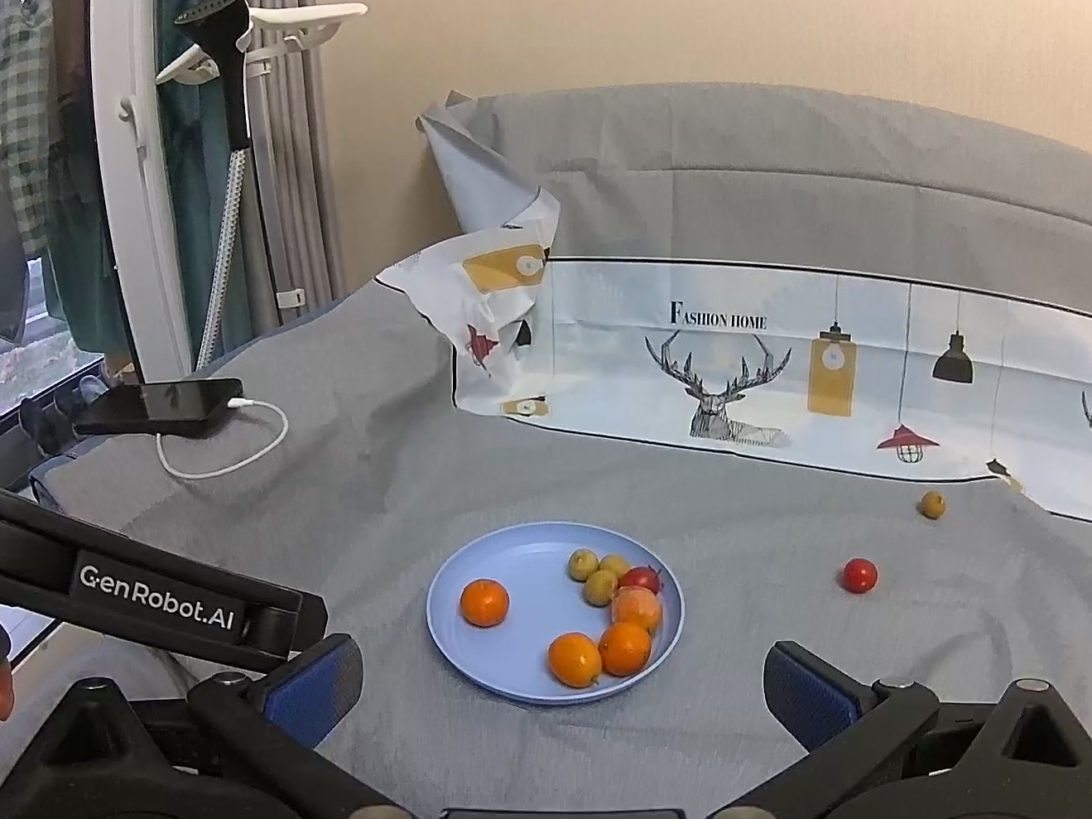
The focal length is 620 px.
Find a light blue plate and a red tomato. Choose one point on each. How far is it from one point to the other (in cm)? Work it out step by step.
Light blue plate: pixel (502, 657), depth ≈ 44.2 cm
Red tomato: pixel (641, 578), depth ≈ 48.1 cm
Difference in the image plane ≈ 11.8 cm
Depth difference = 48.1 - 44.2 = 3.9 cm
Straight-line distance = sqrt(difference in the image plane^2 + depth difference^2) = sqrt(11.8^2 + 3.9^2) = 12.4 cm
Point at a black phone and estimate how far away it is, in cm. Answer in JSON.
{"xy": [190, 410], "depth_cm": 42.7}
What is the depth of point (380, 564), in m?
0.53
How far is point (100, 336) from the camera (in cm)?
164.9
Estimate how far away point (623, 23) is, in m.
0.74
